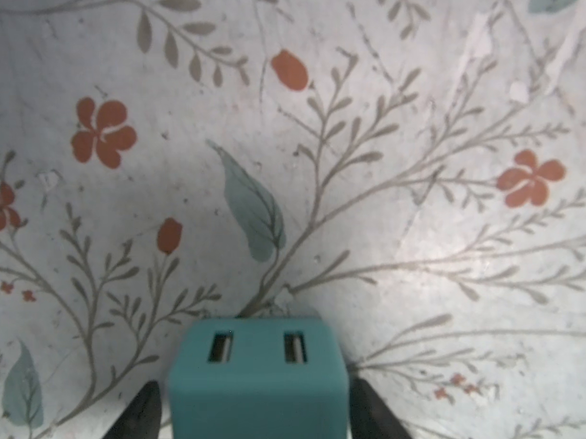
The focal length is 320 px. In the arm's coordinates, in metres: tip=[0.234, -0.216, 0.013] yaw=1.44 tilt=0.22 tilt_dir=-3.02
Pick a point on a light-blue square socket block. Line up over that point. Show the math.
Light-blue square socket block: at (258, 411)
Going straight down, the gripper lands at: (251, 402)
Offset right in the image: about 0.002 m
Offset up in the image: about 0.017 m (measured parallel to the ground, though from here the point appears below the landing spot)
Image right, in the arm's axes = (cos(yaw), sin(yaw)) = (cos(1.44), sin(1.44)) = (0.130, 0.991)
Image up, in the arm's axes = (-sin(yaw), cos(yaw)) = (-0.991, 0.130)
Move = offset right * image right + offset up * image up = 0.002 * (0.130, 0.991) + 0.017 * (-0.991, 0.130) = (-0.017, 0.004) m
New position = tip + move = (0.234, -0.216) + (-0.017, 0.004) = (0.217, -0.212) m
Distance to move = sqrt((-0.017)^2 + 0.004^2) = 0.017 m
Already lined up (within 0.02 m)? 0.017 < 0.02, so yes
